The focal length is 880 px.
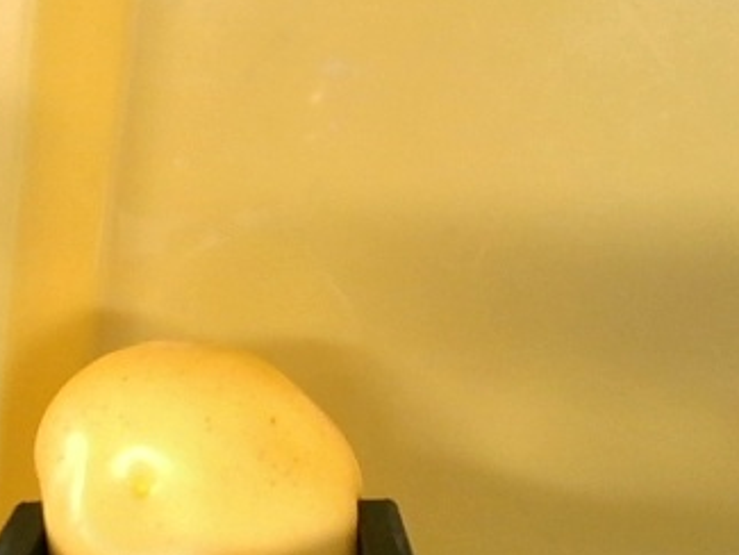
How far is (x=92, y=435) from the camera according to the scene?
14.2 cm

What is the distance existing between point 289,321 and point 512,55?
71 millimetres

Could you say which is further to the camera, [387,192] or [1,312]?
[387,192]

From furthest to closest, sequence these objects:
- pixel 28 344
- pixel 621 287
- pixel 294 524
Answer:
pixel 621 287
pixel 28 344
pixel 294 524

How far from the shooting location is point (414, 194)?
0.599 feet

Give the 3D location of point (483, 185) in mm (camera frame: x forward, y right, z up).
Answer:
(183, 23, 19)

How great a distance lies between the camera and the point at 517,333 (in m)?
0.191

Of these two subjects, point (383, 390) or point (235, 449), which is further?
point (383, 390)

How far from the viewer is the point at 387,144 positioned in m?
0.180

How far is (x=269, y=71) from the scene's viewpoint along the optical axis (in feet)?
0.575

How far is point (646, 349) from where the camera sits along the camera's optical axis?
19.2cm

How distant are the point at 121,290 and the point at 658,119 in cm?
11.5

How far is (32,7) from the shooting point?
147mm

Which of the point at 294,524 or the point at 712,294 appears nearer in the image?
the point at 294,524

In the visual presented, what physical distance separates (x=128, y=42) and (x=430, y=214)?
0.231 feet

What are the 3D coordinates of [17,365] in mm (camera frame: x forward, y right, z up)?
(167, -69, -17)

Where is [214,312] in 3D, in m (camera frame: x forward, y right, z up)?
(0.188, -0.033, -0.008)

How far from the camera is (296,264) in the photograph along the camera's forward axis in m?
0.186

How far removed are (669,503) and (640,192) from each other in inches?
2.74

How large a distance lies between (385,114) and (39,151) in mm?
68

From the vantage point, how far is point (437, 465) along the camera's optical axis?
198 millimetres

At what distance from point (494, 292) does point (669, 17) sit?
63mm

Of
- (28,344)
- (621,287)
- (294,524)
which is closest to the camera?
(294,524)
